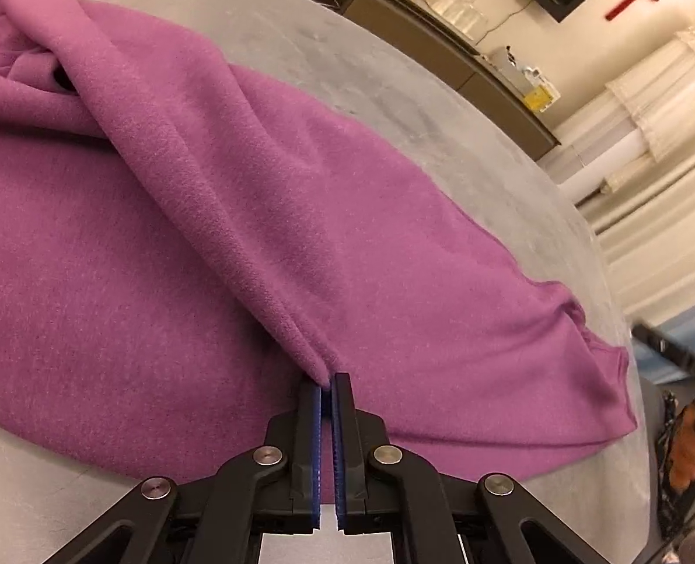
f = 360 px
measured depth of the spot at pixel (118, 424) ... 0.094 m
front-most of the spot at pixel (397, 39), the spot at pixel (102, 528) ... the spot at pixel (102, 528)
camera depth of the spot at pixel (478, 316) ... 0.211 m
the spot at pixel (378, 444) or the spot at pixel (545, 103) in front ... the spot at pixel (378, 444)
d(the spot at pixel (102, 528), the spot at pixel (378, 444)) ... 0.068 m
